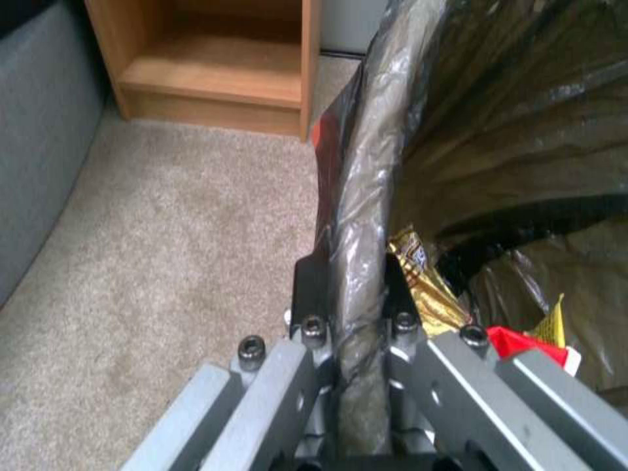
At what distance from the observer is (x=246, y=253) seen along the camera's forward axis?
509mm

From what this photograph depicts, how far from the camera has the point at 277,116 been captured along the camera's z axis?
2.129 feet

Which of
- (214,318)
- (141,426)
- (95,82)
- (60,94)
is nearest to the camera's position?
(141,426)

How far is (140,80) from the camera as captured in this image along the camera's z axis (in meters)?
0.624

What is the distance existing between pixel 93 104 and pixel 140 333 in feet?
1.301

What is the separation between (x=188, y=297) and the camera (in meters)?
0.462

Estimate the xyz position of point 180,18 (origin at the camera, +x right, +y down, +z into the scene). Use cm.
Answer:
(-31.6, -40.3, 77.0)

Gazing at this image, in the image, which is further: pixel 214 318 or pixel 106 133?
pixel 106 133

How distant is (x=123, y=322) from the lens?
1.433 feet

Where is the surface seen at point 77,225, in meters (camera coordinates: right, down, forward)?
(-0.381, -0.017, 0.517)

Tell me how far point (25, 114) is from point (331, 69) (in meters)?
0.622

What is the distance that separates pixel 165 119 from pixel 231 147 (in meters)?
0.158

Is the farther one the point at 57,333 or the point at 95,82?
the point at 95,82

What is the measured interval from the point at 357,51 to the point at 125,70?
0.551 m

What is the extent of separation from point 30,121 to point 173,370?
0.352 metres

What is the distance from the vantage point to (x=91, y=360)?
0.408 m

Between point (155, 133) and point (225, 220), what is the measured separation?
9.49 inches

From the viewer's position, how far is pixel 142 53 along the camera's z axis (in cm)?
67.3

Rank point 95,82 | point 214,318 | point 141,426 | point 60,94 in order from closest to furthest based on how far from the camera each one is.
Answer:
1. point 141,426
2. point 214,318
3. point 60,94
4. point 95,82

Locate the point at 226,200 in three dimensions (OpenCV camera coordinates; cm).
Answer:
(-14.9, -5.2, 56.5)

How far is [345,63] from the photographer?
84.2 cm

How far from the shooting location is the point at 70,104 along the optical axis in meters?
0.546

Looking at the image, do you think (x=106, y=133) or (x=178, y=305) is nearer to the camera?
(x=178, y=305)
